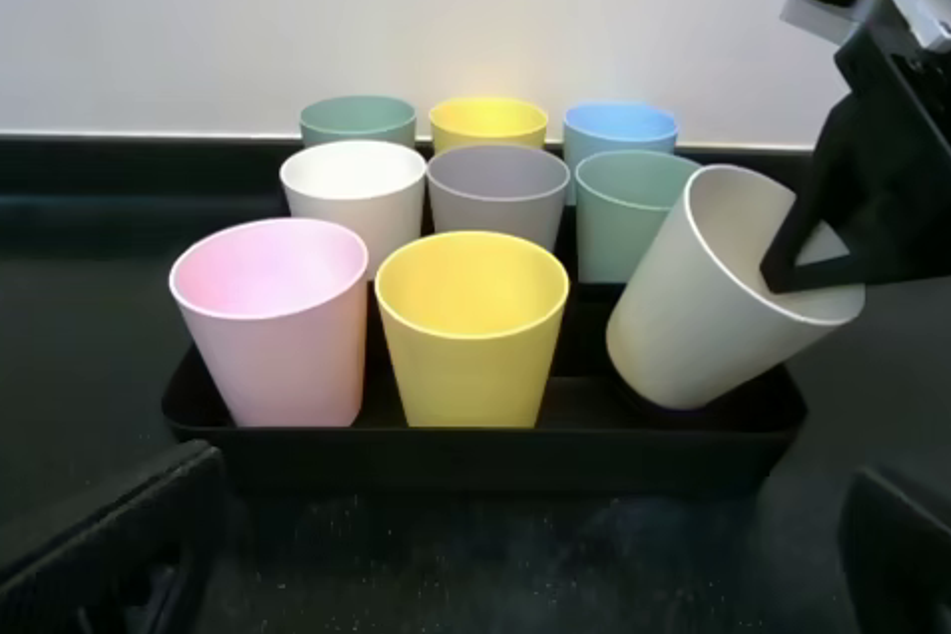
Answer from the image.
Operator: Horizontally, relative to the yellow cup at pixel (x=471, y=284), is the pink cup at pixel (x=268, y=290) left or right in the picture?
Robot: Left.
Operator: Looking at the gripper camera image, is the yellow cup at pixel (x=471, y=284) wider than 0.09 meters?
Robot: No.
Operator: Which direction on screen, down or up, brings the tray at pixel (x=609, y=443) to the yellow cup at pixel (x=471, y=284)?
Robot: Up.
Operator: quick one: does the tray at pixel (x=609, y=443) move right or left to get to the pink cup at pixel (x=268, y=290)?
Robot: Left.
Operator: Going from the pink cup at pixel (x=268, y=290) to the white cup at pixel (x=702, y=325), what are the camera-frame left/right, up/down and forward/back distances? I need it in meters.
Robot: 0.179 meters to the right, 0.013 meters down and 0.062 meters back.
